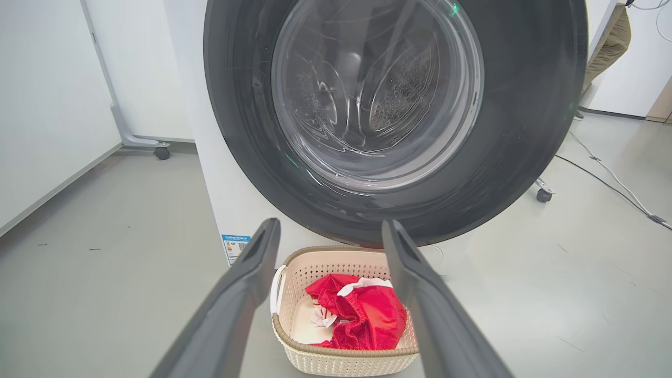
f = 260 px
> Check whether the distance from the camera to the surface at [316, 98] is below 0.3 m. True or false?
false
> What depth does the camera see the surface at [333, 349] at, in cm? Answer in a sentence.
Relative to the camera, the surface at [333, 349] sits at a depth of 35.4 cm.
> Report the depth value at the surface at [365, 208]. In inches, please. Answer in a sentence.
From the lens, the surface at [365, 208] is about 18.4 in away.
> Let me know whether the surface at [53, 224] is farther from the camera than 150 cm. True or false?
false
